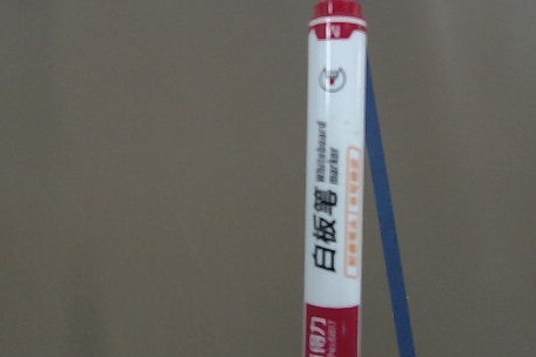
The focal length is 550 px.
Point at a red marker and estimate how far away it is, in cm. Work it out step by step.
Location: (337, 41)
Endpoints: (306, 213), (361, 214)
Size in the image = √((361 - 306)² + (214 - 213)²) = 55 px
True size ≈ 1.2 cm
Depth = focal length · true size / size in the image = 550 · 1.2 / 55 = 12.0 cm
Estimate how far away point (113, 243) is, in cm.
32.5
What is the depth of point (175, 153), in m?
0.33
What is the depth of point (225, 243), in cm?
33.0
